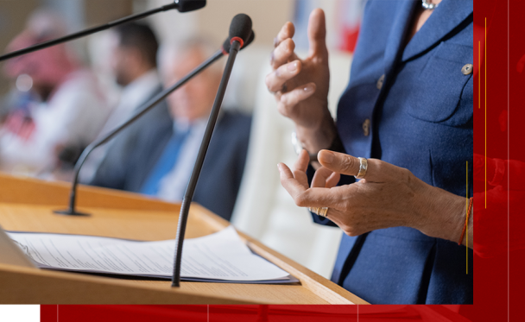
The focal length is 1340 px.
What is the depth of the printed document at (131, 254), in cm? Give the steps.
Edges: (7, 231), (287, 277)
Actual size across the view ≈ 31.3 cm
Apparent size = sqrt((287 - 7)^2 + (277 - 231)^2) = 284 px
Distance = focal length * actual size / apparent size = 1340 * 31.3 / 284 = 147.7 cm
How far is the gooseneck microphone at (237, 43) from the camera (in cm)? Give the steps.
Edges: (246, 15), (172, 285)
Actual size across the view ≈ 29.6 cm
Apparent size = sqrt((246 - 172)^2 + (285 - 15)^2) = 280 px
Distance = focal length * actual size / apparent size = 1340 * 29.6 / 280 = 141.7 cm
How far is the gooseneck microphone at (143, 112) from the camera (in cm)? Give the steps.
Edges: (245, 13), (55, 213)
Actual size across the view ≈ 34.4 cm
Apparent size = sqrt((245 - 55)^2 + (213 - 13)^2) = 276 px
Distance = focal length * actual size / apparent size = 1340 * 34.4 / 276 = 167.0 cm
